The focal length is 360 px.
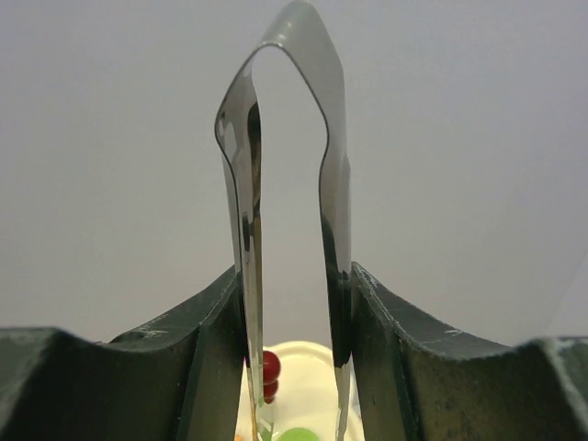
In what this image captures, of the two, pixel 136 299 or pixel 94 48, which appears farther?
pixel 136 299

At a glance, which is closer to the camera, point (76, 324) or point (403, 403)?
point (403, 403)

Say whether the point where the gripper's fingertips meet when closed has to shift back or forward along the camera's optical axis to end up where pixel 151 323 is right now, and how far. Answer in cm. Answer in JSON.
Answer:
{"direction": "back", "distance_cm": 6.6}

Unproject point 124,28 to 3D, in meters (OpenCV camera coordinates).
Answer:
(-0.156, -0.174, 0.314)

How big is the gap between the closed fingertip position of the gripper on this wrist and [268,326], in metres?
0.39

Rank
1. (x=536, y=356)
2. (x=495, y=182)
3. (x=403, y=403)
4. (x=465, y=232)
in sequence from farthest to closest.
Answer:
1. (x=465, y=232)
2. (x=495, y=182)
3. (x=403, y=403)
4. (x=536, y=356)

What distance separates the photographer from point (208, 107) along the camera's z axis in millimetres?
356

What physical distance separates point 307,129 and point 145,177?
0.18 metres

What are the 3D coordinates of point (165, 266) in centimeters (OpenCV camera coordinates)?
(-16.9, 5.1, 45.1)

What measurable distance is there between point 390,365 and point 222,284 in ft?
0.20

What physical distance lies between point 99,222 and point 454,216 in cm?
42.4

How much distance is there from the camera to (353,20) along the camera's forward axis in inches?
12.94

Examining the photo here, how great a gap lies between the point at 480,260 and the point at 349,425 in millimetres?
288

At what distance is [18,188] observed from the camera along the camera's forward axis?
0.38m

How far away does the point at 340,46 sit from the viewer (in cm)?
33.9

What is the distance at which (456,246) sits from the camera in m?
0.48

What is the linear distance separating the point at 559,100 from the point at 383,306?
0.42 m

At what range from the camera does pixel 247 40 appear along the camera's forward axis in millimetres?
329

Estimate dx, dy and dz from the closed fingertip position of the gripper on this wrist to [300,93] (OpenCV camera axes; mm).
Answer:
(1, -152, 214)

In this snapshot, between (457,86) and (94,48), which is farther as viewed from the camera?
(457,86)

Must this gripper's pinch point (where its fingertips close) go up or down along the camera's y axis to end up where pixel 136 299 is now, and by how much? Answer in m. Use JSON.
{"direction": "down", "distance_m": 0.080}

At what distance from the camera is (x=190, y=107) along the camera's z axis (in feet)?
1.16

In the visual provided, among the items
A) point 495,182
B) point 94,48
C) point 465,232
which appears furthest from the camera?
point 465,232

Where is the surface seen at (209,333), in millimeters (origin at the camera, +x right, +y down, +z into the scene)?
(-20, 24, 79)

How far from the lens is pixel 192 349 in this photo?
68mm

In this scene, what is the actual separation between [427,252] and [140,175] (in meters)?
0.36

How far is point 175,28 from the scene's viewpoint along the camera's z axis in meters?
0.32
